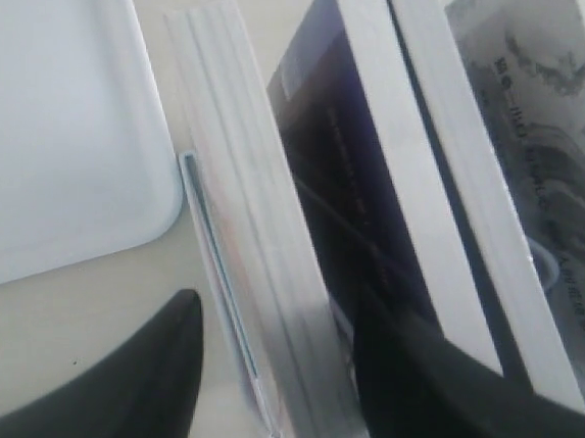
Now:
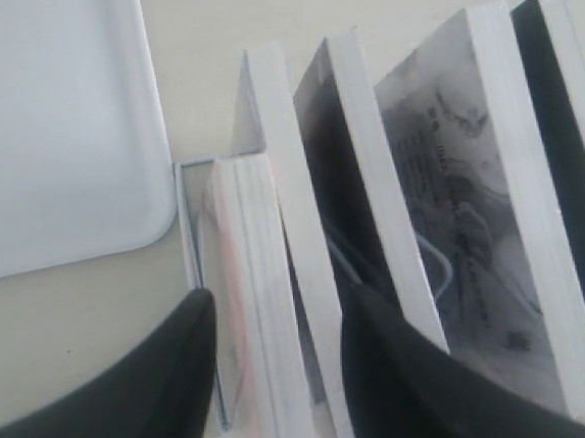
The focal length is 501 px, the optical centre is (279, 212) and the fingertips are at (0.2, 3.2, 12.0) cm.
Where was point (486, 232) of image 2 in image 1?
out of view
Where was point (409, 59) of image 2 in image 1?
out of view
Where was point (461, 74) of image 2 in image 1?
[548, 9]
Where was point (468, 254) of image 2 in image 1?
[560, 247]
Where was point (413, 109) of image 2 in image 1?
[474, 62]
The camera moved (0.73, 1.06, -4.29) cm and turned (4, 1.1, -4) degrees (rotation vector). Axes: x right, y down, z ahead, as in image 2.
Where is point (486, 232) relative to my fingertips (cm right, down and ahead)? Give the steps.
Match in image 1: out of view, so can't triangulate
Depth ≈ 18.5 cm
Right of the camera = (x − centre x) × depth ÷ focal length = (486 − 279) × 18.5 ÷ 501 = 7.6 cm
Down from the camera = (y − centre y) × depth ÷ focal length = (232 − 212) × 18.5 ÷ 501 = 0.7 cm
From the fingertips = (right, down, depth) − fingertips = (7.6, 0.7, 18.5) − (0.2, 3.2, 12.0) = (7.4, -2.5, 6.5) cm
Would the fingertips close on that exact spot? no
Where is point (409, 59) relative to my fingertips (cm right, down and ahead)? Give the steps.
Match in image 1: out of view, so can't triangulate
Depth ≈ 21.8 cm
Right of the camera = (x − centre x) × depth ÷ focal length = (409 − 279) × 21.8 ÷ 501 = 5.7 cm
Down from the camera = (y − centre y) × depth ÷ focal length = (59 − 212) × 21.8 ÷ 501 = -6.7 cm
From the fingertips = (right, down, depth) − fingertips = (5.7, -6.7, 21.8) − (0.2, 3.2, 12.0) = (5.5, -9.9, 9.8) cm
Would the fingertips close on that exact spot? no
